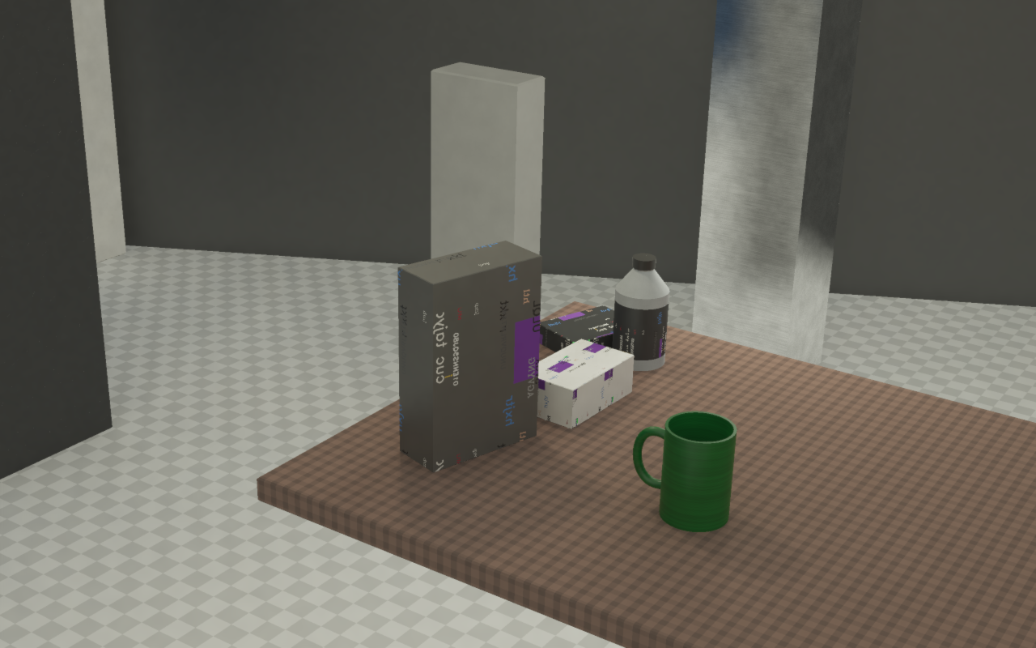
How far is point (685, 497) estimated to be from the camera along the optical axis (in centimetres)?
144.6

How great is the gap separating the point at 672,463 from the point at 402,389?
0.322 metres

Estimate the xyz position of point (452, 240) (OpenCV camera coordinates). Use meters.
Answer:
(-0.147, -0.189, 3.175)

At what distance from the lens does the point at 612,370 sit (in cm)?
171.2

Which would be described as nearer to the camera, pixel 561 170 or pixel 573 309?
pixel 573 309

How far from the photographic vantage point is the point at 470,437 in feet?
5.188

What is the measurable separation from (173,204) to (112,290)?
0.444 metres

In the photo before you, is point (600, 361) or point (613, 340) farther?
point (613, 340)

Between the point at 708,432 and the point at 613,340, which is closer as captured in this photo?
the point at 708,432

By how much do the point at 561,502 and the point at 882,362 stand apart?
9.015ft

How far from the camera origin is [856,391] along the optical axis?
178.4 cm

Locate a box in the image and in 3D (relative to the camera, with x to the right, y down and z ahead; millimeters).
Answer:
(582, 382), at (76, 69, 1668)

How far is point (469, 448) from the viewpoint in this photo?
1.585 m

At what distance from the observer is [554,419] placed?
1.679m

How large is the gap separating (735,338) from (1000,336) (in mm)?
951

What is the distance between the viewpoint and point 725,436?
147.5cm

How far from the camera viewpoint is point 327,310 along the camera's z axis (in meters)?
4.331

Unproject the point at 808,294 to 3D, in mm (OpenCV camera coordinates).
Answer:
(791, -80, 3833)
